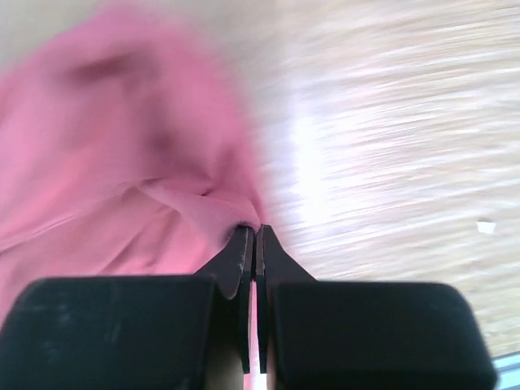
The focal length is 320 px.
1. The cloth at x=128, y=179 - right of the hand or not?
no
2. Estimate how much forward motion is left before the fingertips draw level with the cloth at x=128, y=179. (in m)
Roughly 0.067 m.
